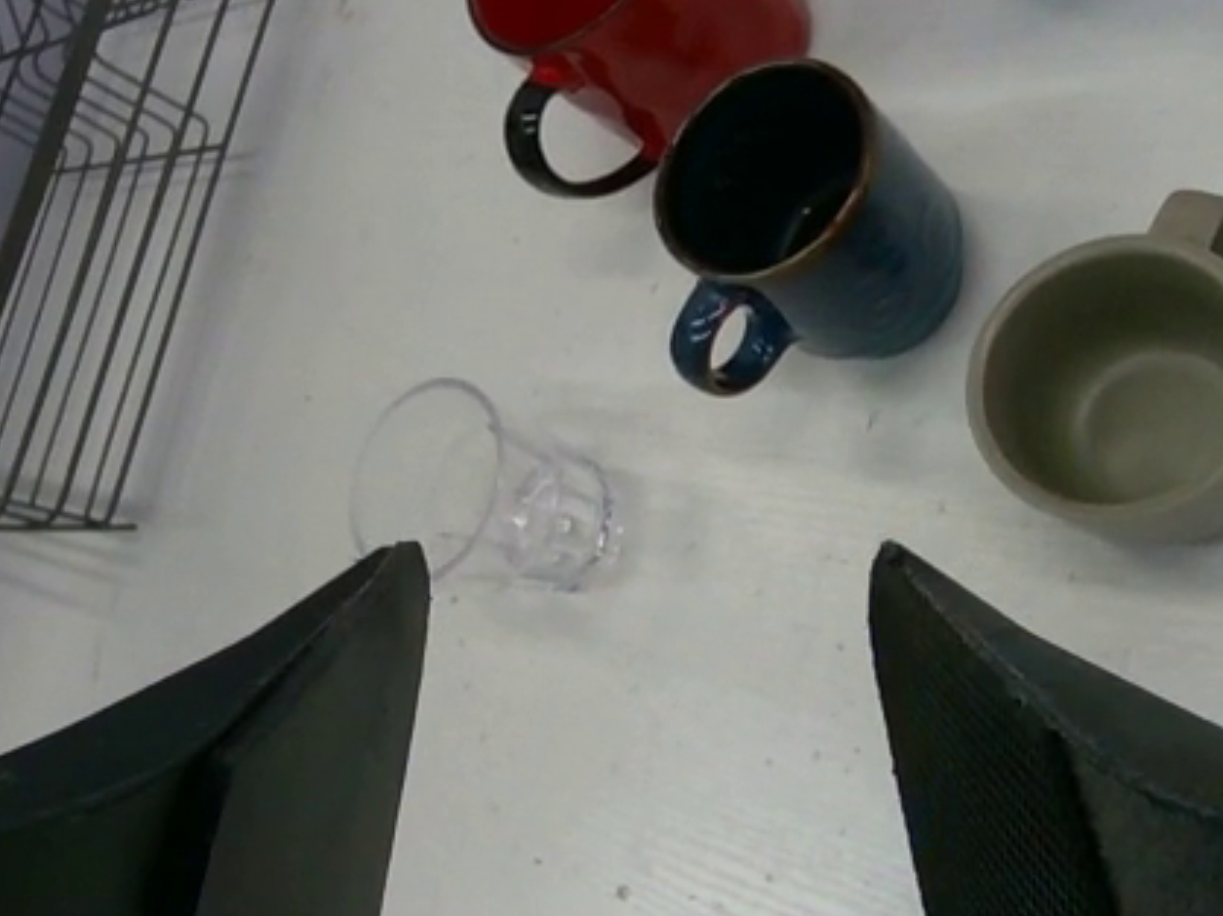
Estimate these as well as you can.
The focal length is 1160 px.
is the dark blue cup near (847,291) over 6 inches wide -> no
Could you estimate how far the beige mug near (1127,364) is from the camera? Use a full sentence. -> Along the camera's viewing axis, the beige mug near (1127,364) is 292 millimetres out.
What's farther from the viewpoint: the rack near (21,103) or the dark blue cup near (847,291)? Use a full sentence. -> Looking at the rack near (21,103) and the dark blue cup near (847,291), the one further back is the rack.
